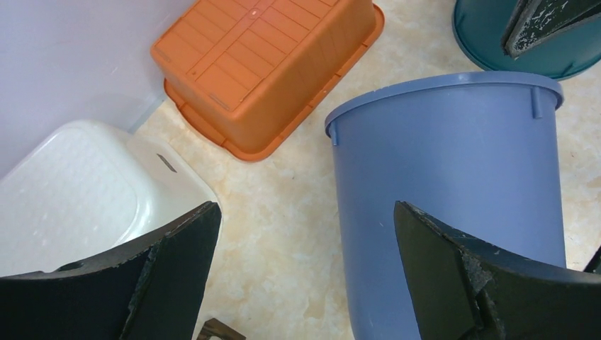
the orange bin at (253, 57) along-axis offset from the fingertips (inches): 14
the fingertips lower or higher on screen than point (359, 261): higher
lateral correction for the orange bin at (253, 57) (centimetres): left: 8
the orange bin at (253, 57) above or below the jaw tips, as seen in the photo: above
